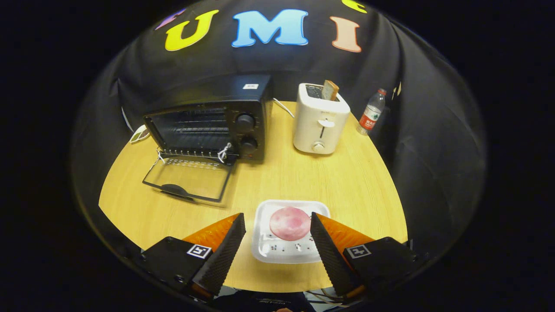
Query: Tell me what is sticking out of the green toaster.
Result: The toaster is white; a slice of bread is sticking out.
Query: Which is closer: pixel [228, 227], the point at pixel [303, 182]? Reply in plain English.
Result: Weighing pixel [228, 227] against the point at pixel [303, 182] for camera distance, the nearer is pixel [228, 227].
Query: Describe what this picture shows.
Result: A fisheye view shows a two-jawed gripper over a wooden table with a white container holding a round pink item, an open black toaster oven, a white toaster and a bottle, with colorful letters on a dark backdrop.
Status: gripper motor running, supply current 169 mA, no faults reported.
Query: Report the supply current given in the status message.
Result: The supply current is 169 mA.
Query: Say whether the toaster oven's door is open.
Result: Yes, it's open.
Query: How far off is pixel [200, 205] from whoever took this picture? Reply in plain English.
Result: The camera depth at pixel [200, 205] is 10.2 inches.
